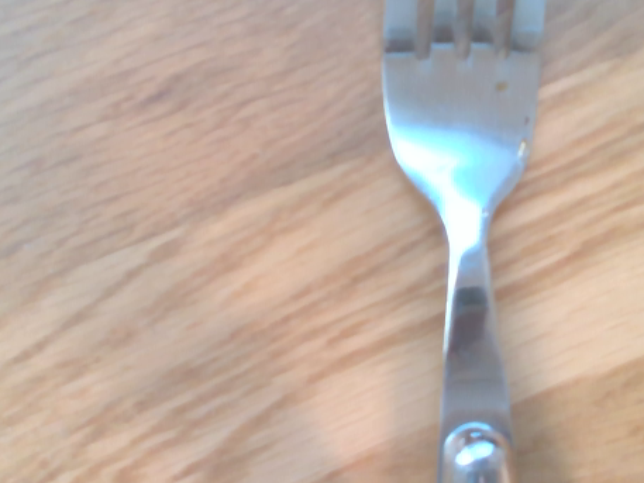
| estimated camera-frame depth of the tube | no tube in view |
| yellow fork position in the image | can't see any yellow fork |
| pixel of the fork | (462, 149) |
